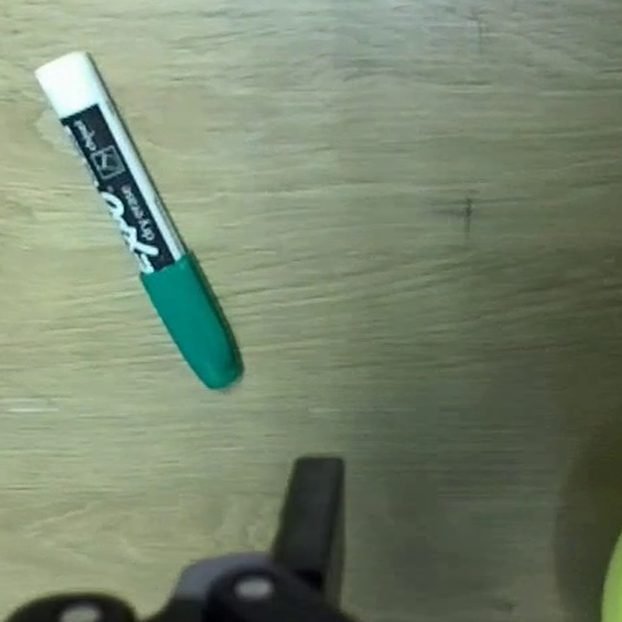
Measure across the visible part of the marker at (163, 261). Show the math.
Physical span ≈ 13.0 cm
Opposite edges: (59, 58), (227, 385)
Span in the image = √((227 − 59)² + (385 − 58)²) = 368 px
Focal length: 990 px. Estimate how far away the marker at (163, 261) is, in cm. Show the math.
Depth = focal length × physical span ÷ span in the image = 990 × 13.0 ÷ 368 = 35.0 cm
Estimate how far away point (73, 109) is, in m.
0.339
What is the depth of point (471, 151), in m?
0.353
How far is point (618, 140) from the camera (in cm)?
35.0
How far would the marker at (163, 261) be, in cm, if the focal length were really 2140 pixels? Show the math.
Depth = focal length × physical span ÷ span in the image = 2140 × 13.0 ÷ 368 = 75.6 cm
